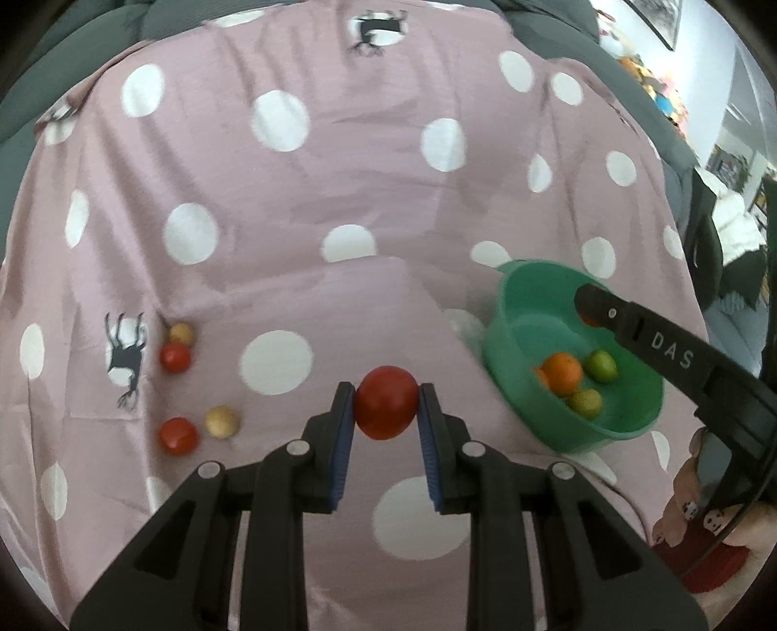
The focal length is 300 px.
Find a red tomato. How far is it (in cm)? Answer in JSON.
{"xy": [385, 408], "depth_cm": 10.7}
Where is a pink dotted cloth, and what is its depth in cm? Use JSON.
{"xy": [340, 170], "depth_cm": 30.8}
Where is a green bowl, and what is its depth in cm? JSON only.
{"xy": [515, 301], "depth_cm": 30.1}
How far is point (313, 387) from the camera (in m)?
0.248
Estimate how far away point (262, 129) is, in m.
0.251
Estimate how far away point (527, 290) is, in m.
0.302
